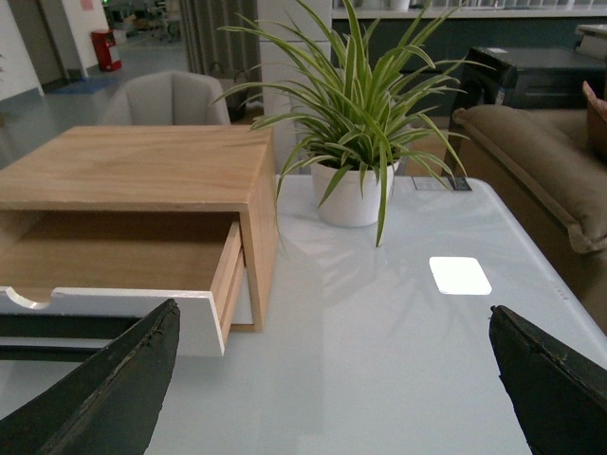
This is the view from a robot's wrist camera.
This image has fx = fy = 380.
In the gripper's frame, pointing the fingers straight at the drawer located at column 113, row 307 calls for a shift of 6.7 inches to the left and 5.8 inches down.
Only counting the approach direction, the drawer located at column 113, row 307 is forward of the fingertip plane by 6.7 inches.
